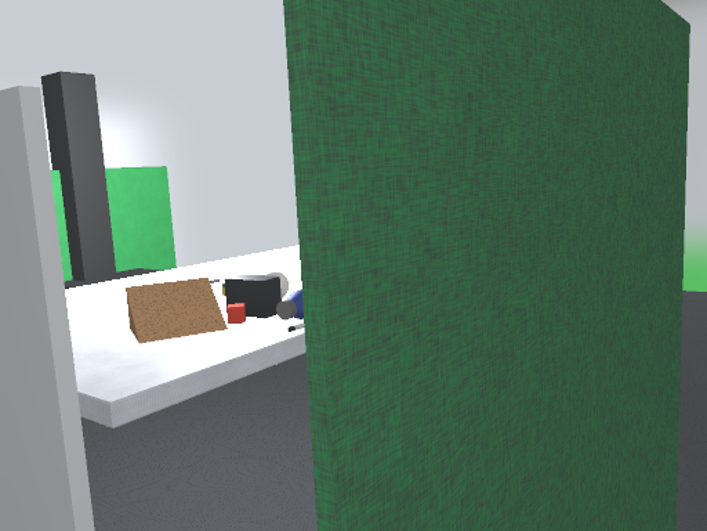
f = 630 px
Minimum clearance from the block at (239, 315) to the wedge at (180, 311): 0.8 cm
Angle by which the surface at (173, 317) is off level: 32 degrees
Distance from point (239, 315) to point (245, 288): 5.9 cm
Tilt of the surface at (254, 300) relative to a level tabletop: 90 degrees
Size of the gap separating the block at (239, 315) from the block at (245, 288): 1.5 cm
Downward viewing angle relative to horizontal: 9 degrees
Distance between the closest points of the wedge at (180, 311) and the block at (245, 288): 2.6 cm
